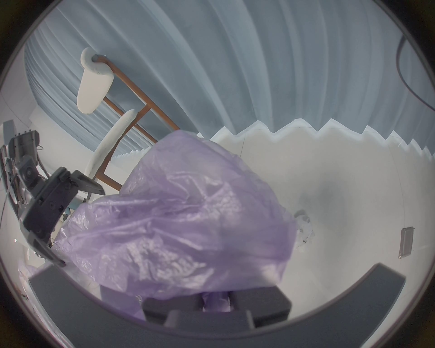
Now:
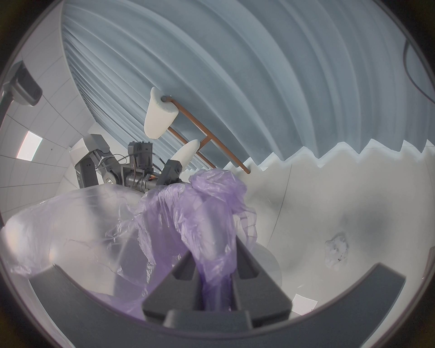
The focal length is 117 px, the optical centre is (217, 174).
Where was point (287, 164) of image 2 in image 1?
[240, 138]
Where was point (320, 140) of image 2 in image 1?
[277, 112]
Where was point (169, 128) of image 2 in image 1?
[105, 99]
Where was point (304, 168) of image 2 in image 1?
[257, 143]
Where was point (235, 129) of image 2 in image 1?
[180, 97]
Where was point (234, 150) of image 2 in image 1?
[180, 123]
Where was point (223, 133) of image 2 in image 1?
[168, 102]
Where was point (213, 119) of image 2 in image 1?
[156, 85]
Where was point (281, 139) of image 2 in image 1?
[234, 110]
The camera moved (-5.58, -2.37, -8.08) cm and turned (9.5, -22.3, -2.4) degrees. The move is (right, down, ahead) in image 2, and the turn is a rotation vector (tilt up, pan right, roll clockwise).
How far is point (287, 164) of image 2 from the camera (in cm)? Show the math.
Match in image 1: (240, 138)
Lens distortion: too large to triangulate
Depth ~ 62.1 cm
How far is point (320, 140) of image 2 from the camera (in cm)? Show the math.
Match in image 1: (277, 112)
Lens distortion: too large to triangulate
Depth ~ 39.8 cm
